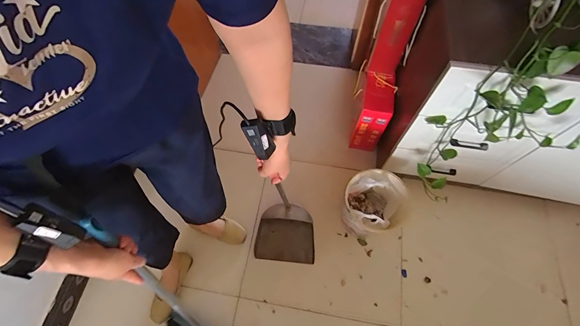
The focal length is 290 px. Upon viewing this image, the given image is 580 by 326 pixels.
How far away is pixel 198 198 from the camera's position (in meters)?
0.77

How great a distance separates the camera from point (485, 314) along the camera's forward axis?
42.27 inches

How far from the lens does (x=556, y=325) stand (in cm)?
108.5

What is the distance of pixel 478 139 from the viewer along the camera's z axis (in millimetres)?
867

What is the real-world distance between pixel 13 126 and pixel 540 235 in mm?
1579

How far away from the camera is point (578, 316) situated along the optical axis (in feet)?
3.60

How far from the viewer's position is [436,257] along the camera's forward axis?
115.5 cm

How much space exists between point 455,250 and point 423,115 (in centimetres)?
64.0

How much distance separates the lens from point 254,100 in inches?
17.05

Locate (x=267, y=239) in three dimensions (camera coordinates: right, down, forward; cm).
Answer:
(-9.3, 30.8, 117.2)

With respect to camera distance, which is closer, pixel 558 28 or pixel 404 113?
pixel 558 28

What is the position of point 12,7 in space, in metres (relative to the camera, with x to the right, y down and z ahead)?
(-0.157, -0.088, 0.160)

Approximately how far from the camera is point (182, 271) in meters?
1.09

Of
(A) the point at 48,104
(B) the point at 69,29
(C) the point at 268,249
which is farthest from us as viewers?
(C) the point at 268,249

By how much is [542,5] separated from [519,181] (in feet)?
2.33

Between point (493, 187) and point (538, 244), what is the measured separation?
27.4 cm

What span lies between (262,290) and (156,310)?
1.287 ft

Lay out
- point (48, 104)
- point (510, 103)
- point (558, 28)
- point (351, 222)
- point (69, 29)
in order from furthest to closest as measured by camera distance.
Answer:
point (351, 222)
point (510, 103)
point (558, 28)
point (48, 104)
point (69, 29)

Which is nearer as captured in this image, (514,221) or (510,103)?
(510,103)

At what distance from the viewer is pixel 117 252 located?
0.46 metres

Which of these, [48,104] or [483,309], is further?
[483,309]

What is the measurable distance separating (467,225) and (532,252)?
0.24 metres

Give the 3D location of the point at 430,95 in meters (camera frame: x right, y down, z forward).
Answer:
(0.374, -0.181, 0.781)
